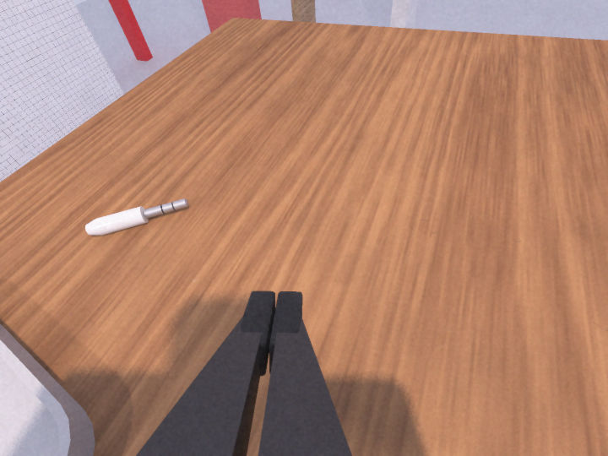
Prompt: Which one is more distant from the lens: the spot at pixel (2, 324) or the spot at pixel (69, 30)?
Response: the spot at pixel (69, 30)

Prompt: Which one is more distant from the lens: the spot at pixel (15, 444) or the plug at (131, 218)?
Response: the plug at (131, 218)

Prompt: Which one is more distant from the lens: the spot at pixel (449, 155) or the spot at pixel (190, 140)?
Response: the spot at pixel (190, 140)

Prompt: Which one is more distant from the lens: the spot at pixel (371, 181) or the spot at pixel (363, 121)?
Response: the spot at pixel (363, 121)

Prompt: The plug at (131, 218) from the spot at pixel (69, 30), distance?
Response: 24 inches

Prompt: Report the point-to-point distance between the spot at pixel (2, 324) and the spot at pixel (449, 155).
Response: 12 inches

